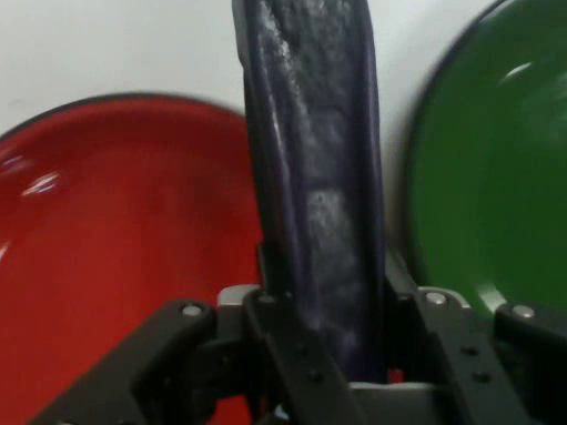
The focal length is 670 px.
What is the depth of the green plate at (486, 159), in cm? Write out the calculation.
Real size ≈ 13.0 cm
Edge pixels: (486, 12), (486, 311)
Apparent size = 311 - 12 = 299 px
Depth = focal length * real size / apparent size = 670 * 13.0 / 299 = 29.1 cm
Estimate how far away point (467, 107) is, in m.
0.300
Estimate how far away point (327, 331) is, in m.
0.152
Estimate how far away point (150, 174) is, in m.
0.334
